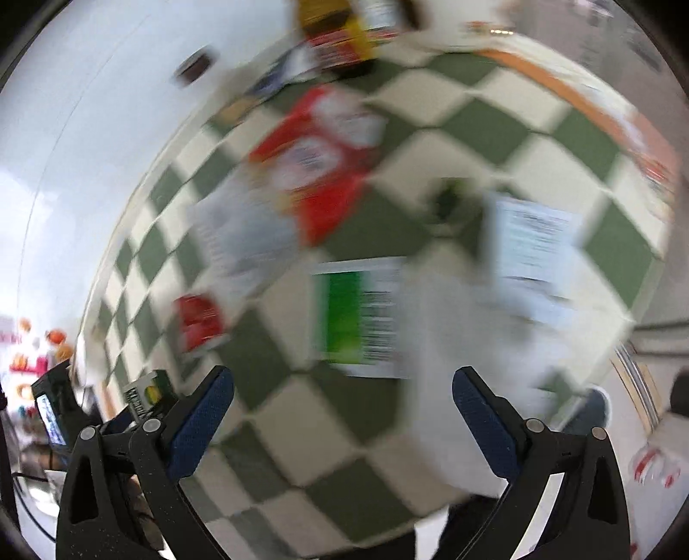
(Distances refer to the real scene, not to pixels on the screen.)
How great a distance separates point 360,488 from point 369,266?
0.178m

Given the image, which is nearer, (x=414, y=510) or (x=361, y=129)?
(x=414, y=510)

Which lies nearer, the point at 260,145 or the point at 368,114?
the point at 368,114

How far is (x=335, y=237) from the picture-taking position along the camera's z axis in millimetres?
212

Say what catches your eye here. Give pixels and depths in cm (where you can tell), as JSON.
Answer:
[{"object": "printed leaflet", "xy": [529, 250], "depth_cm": 15.3}, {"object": "small red packet", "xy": [200, 321], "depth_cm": 25.2}, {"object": "brown sauce bottle", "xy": [339, 30]}, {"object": "white tissue", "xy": [465, 336], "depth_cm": 16.3}]

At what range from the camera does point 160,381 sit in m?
0.254

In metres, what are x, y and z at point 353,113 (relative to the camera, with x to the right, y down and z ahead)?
(0.013, -0.180, 0.227)

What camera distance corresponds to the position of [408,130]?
204 mm

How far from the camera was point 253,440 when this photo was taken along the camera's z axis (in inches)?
8.34

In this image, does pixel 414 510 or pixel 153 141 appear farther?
pixel 153 141

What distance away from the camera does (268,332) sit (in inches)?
8.78

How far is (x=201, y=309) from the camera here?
10.02 inches

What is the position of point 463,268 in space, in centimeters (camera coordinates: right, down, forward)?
(8.5, -1.6, 17.1)

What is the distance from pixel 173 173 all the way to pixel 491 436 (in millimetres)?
476

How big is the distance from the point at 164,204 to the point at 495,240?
1.375 feet

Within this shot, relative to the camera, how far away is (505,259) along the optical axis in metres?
0.159

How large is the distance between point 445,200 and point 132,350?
1.484 feet

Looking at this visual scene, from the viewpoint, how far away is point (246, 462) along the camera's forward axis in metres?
0.213
